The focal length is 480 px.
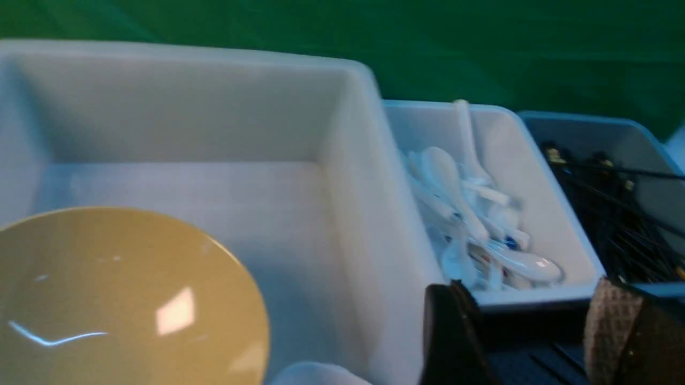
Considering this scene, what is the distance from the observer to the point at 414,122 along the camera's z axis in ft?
2.134

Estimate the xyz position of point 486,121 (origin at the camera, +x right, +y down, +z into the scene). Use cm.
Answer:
(19.9, -10.8, 67.7)

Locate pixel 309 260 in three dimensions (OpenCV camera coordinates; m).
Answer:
(-0.042, 0.072, 0.565)

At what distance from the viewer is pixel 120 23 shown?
1.777 ft

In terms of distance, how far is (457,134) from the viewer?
26.33 inches

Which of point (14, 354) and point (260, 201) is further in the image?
point (260, 201)

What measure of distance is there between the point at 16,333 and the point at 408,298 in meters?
0.306

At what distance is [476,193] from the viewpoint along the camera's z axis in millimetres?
603

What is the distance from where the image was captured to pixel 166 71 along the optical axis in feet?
1.747

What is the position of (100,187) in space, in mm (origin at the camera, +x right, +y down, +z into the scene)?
(-288, -12, 574)

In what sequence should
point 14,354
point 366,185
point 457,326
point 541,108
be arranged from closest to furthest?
point 457,326, point 14,354, point 366,185, point 541,108

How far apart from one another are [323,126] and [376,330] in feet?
0.890

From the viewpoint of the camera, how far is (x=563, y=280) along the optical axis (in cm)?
54.0

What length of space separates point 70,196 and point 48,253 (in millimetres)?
209

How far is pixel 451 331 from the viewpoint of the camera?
9.3 centimetres

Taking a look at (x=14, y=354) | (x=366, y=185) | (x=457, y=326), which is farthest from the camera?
(x=366, y=185)

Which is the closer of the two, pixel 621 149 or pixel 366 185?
pixel 366 185

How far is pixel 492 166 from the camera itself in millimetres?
677

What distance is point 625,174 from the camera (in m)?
0.711

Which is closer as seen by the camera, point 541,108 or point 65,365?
point 65,365

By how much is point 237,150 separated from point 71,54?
0.687 ft

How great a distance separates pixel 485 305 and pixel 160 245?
0.989 ft

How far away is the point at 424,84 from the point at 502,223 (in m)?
0.210
